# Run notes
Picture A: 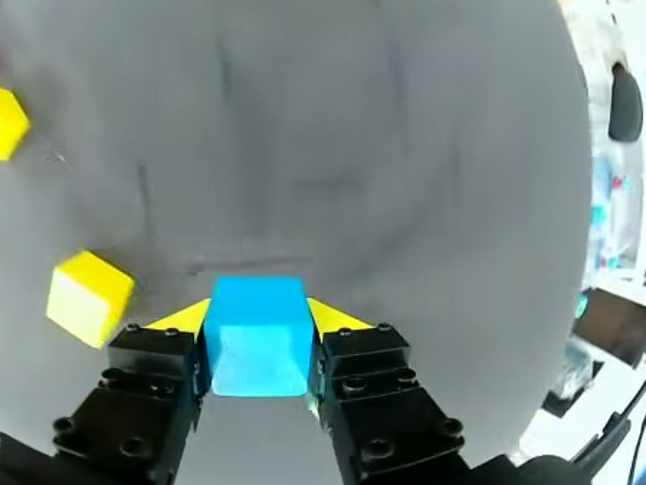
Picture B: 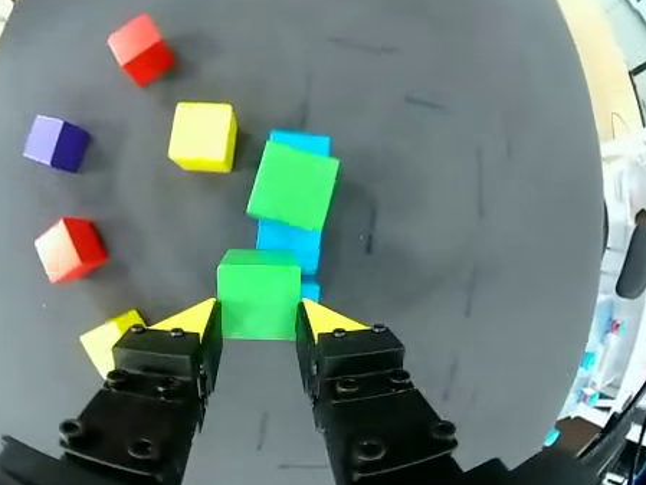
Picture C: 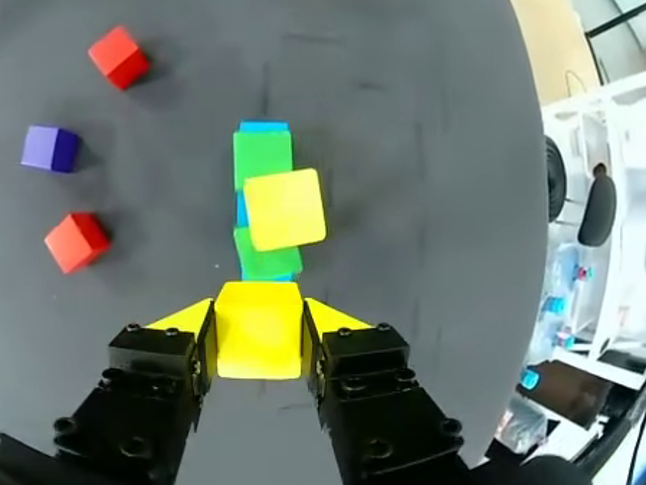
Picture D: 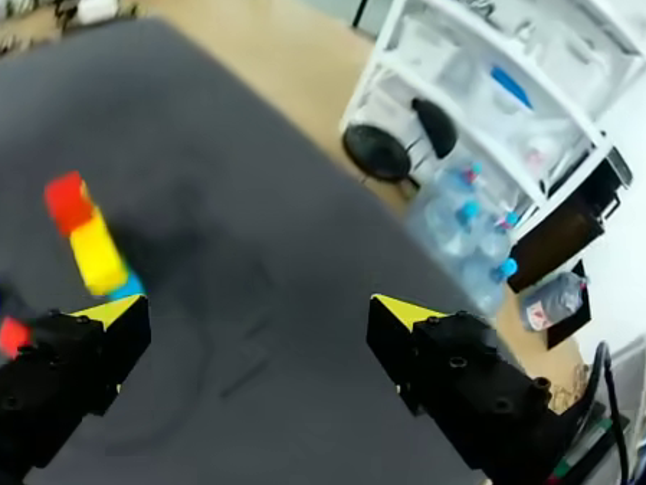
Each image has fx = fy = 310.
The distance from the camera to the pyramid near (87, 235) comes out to 0.182 meters.
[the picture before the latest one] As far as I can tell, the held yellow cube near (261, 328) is 0.099 meters from the camera.
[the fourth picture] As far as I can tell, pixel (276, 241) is 0.350 meters from the camera.
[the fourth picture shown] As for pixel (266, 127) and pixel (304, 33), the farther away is pixel (304, 33).
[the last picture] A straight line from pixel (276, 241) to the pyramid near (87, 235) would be 0.209 meters long.
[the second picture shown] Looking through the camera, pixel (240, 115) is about 0.165 meters away.
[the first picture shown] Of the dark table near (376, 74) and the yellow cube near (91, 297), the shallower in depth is the yellow cube.
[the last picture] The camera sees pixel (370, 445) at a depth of 0.272 meters.
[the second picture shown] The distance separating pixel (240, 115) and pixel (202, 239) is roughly 0.078 meters.
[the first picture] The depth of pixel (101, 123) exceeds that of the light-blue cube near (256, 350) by 0.030 meters.
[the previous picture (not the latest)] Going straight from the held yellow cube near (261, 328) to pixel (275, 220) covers 0.044 meters.
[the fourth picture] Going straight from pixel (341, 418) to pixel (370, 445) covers 0.051 meters.
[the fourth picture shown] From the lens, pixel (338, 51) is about 2.371 meters away.
